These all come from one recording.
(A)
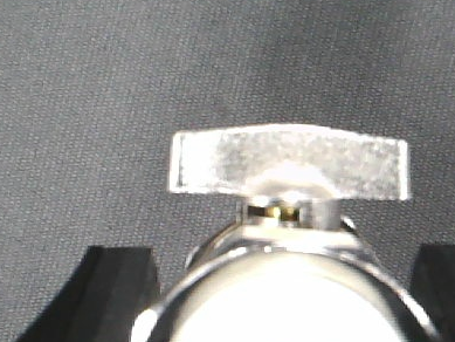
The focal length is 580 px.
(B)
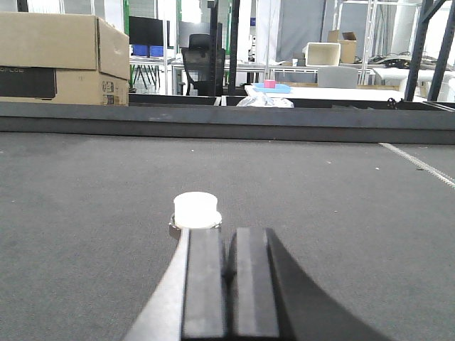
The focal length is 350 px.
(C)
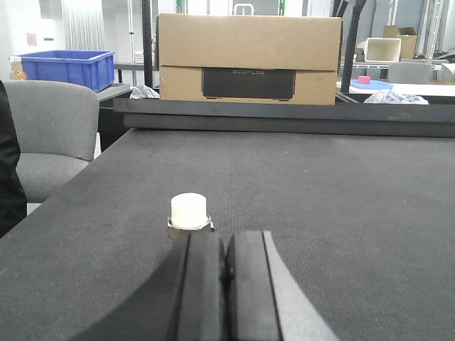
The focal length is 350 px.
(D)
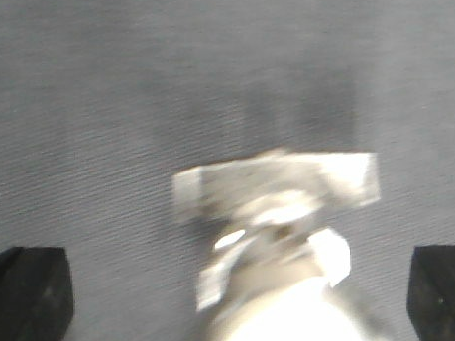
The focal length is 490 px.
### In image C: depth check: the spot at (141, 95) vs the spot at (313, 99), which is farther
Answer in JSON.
{"value": "spot at (141, 95)"}

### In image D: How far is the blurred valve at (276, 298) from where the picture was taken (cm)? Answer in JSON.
{"value_cm": 11.0}

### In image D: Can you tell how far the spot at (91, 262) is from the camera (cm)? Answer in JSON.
{"value_cm": 16.2}

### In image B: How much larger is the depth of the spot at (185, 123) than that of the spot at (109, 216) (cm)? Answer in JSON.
{"value_cm": 41.3}

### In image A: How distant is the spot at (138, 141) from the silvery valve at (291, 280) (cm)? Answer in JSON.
{"value_cm": 17.2}

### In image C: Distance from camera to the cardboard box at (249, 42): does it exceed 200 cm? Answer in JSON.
{"value": false}

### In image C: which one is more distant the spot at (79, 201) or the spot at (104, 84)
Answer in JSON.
{"value": "spot at (104, 84)"}

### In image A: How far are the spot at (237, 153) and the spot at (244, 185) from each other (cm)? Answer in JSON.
{"value_cm": 0.6}

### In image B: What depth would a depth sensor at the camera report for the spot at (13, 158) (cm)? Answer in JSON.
{"value_cm": 71.2}

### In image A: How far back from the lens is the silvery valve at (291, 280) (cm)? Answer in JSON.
{"value_cm": 9.0}

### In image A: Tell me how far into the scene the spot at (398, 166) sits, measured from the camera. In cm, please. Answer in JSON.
{"value_cm": 11.3}

